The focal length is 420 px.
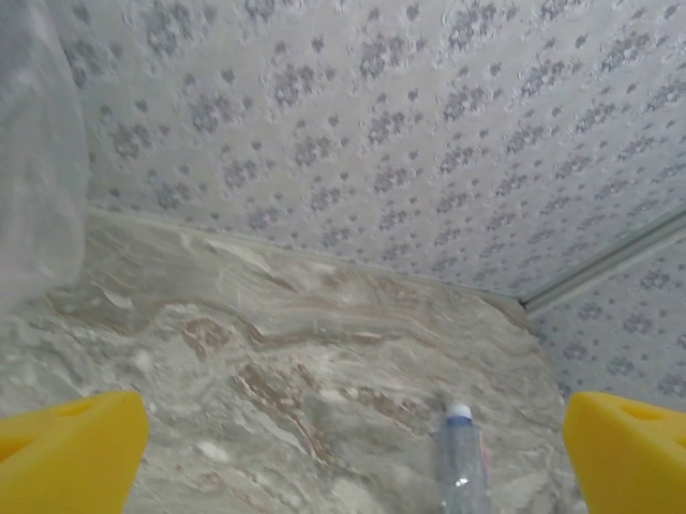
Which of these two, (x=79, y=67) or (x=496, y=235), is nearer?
(x=79, y=67)

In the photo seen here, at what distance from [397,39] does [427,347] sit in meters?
0.442

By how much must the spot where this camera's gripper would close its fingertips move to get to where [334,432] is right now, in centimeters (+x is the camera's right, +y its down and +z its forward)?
(-1.7, 16.7, 39.2)

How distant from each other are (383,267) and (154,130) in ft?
1.347

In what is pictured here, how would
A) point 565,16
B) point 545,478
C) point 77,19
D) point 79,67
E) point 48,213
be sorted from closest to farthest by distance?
point 48,213 < point 77,19 < point 79,67 < point 565,16 < point 545,478

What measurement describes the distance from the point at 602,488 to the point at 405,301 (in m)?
0.609

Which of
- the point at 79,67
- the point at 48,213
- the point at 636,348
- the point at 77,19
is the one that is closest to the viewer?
the point at 48,213

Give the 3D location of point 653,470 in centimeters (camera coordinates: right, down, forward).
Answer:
(4.9, 3.4, 6.7)

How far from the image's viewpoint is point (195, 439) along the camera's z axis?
0.398 metres

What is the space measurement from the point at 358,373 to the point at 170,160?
0.344m

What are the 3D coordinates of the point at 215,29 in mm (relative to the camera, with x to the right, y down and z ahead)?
(-110, -190, 347)

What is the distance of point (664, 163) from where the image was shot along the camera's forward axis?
2.014 ft

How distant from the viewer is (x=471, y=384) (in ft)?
2.183

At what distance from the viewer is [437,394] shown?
611mm

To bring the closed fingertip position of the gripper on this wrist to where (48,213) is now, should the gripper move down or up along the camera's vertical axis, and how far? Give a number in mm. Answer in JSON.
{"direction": "up", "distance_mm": 57}

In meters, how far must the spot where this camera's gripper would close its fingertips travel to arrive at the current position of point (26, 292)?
0.211

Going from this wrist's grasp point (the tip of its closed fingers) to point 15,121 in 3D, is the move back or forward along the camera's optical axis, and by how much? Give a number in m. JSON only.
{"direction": "forward", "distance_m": 0.071}

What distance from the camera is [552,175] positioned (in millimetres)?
591

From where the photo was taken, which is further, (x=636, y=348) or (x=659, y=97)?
(x=636, y=348)

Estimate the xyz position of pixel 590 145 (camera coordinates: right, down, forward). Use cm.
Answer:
(32.1, -14.9, 55.3)

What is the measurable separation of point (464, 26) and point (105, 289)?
0.434 m

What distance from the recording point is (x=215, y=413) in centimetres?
42.1

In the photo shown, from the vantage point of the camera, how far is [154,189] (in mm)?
482

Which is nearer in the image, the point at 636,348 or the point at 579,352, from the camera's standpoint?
the point at 636,348

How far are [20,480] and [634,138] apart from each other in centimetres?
68.5

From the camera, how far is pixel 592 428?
83 millimetres

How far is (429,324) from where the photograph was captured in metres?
0.687
